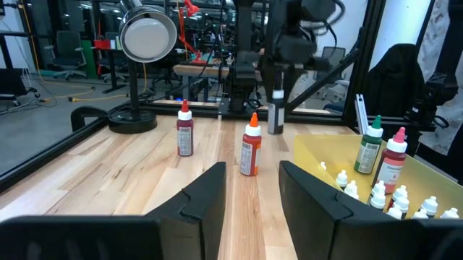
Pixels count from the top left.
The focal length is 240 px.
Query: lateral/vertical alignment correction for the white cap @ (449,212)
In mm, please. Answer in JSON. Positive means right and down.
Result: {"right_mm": 283, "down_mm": 155}
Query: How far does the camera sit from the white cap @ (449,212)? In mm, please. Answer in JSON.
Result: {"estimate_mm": 315}
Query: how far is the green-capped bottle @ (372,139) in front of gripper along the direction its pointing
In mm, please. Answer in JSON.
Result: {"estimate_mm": 329}
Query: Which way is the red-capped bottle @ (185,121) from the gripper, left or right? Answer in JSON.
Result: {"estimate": "left"}
